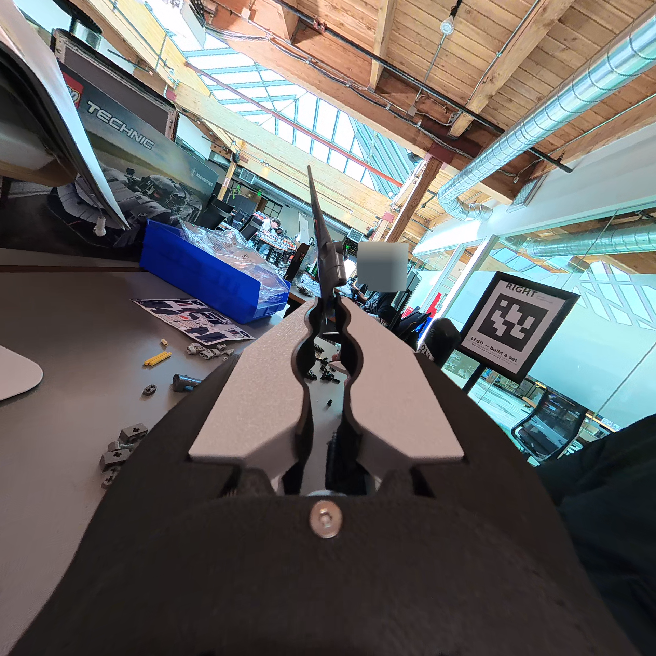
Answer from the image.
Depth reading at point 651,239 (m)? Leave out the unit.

2.55

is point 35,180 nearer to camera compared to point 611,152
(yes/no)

yes

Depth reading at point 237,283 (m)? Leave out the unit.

0.56

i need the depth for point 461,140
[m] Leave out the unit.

3.78

